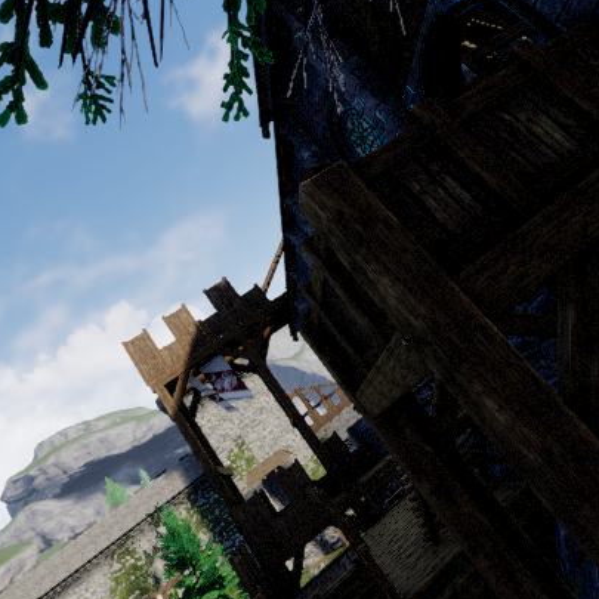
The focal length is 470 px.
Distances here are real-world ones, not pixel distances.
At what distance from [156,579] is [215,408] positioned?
1722 cm

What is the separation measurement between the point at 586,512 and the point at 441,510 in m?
3.00

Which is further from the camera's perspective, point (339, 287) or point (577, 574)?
point (577, 574)

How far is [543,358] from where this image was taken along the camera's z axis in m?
6.73

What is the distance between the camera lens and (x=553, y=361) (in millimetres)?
6543

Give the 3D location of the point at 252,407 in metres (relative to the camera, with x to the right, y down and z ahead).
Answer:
(-5.05, 11.65, 52.88)

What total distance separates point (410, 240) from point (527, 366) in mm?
938

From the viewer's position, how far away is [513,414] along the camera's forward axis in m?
2.42

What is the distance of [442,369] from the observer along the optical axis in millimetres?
2673

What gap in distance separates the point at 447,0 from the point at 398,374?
4.14m

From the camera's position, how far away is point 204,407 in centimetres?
5274

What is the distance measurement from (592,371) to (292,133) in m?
8.91

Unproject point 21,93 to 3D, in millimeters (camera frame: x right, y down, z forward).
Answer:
(-1134, -848, 1944)

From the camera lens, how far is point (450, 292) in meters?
2.65

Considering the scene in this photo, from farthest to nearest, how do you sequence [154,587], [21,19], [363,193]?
[154,587] > [363,193] > [21,19]

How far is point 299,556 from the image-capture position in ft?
57.5

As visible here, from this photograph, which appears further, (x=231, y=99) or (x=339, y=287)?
(x=339, y=287)

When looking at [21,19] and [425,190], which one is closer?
[21,19]

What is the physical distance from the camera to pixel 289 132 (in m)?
10.3

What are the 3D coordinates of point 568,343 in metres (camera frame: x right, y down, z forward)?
(1.56, 0.25, 2.68)

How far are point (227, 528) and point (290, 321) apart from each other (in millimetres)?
36921

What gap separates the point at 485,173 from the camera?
9.89 feet

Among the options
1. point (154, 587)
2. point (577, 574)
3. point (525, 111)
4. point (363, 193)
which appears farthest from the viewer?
point (154, 587)
